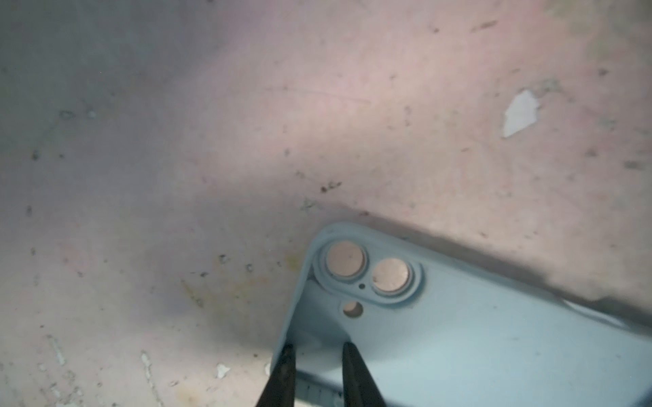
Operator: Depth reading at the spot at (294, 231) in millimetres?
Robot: 84 mm.
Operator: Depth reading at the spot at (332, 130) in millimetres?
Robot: 74 mm.
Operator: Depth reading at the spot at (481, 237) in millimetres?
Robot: 79 mm.
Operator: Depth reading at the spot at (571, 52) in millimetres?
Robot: 63 mm.
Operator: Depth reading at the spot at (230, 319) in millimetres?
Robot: 96 mm.
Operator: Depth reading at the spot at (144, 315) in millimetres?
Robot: 100 mm.
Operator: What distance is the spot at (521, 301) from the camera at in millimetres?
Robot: 82 mm.
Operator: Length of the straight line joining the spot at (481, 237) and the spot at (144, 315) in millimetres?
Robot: 138 mm.
